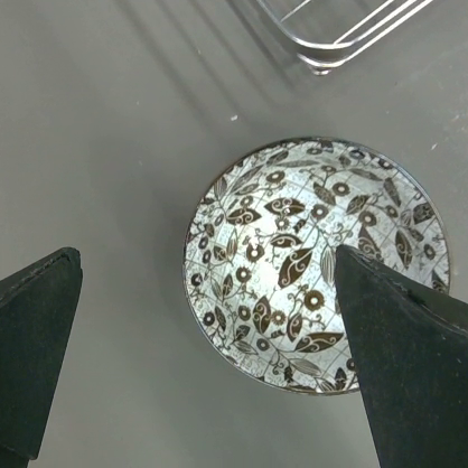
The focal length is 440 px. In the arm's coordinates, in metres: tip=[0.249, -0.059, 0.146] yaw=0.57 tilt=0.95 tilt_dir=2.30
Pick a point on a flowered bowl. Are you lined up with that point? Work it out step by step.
Flowered bowl: pixel (270, 224)
Where the gripper would land if lowered vertically: (245, 245)
Offset right in the picture ~ 0.014 m
Offset up in the picture ~ 0.011 m
Picture right, in the arm's axes = (cos(yaw), sin(yaw)) = (cos(0.57), sin(0.57)) = (0.842, 0.540)
Picture up, in the arm's axes = (-sin(yaw), cos(yaw)) = (-0.540, 0.842)
Move = offset right * picture right + offset up * picture up = 0.014 * (0.842, 0.540) + 0.011 * (-0.540, 0.842) = (0.006, 0.017) m
Target = tip + move = (0.249, -0.059) + (0.006, 0.017) = (0.255, -0.042) m
Distance to move = sqrt(0.006**2 + 0.017**2) = 0.018 m
Lined up (within 0.02 m)? 0.018 < 0.02, so yes
